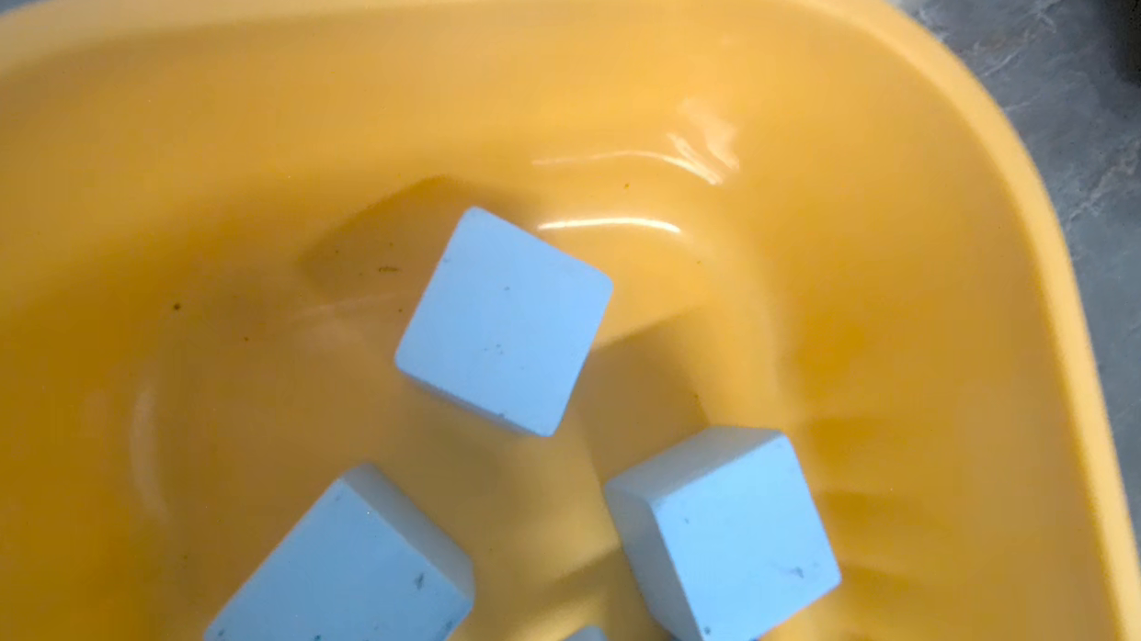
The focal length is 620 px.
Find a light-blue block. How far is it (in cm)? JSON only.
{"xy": [499, 335], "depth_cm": 10.5}
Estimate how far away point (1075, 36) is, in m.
0.180
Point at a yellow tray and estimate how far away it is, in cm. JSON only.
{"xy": [58, 298], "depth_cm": 9.3}
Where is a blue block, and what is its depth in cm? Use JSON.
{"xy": [713, 508], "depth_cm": 11.0}
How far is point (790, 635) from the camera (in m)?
0.143
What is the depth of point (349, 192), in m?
0.110
